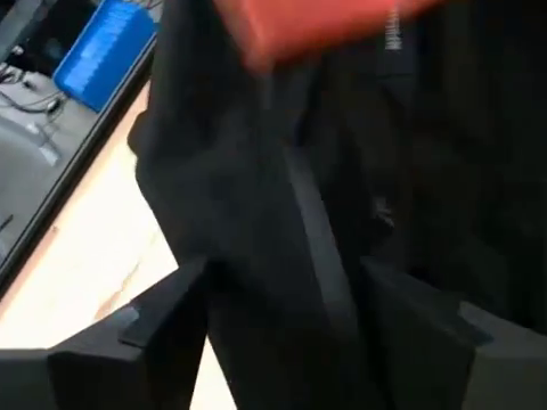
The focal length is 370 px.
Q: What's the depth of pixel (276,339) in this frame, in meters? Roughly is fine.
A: The depth is 0.09 meters.
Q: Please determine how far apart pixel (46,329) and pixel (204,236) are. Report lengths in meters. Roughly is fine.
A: 0.39 meters
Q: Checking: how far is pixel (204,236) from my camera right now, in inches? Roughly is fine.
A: Around 4 inches.
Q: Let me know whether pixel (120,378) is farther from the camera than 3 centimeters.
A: yes
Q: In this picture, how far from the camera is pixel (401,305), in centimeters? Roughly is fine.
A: The depth is 8 centimeters.
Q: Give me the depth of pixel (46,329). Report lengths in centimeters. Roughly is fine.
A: I'd estimate 39 centimeters.
